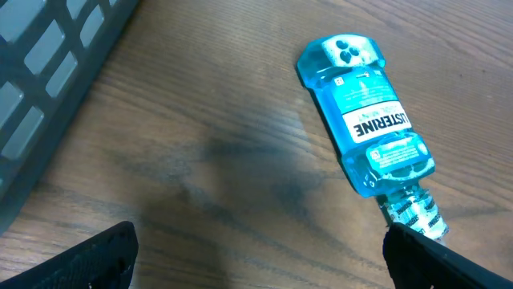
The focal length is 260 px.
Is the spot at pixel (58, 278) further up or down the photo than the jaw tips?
down
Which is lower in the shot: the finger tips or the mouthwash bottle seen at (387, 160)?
the finger tips
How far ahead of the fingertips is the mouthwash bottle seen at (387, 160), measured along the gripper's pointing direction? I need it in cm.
9.2 centimetres
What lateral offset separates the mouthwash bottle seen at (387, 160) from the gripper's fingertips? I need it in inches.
3.7 inches right
